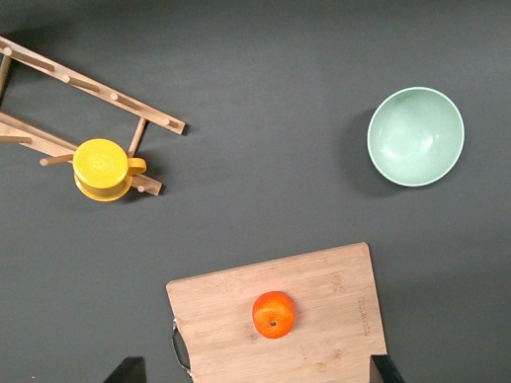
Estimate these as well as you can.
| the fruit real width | 6.3 cm. |
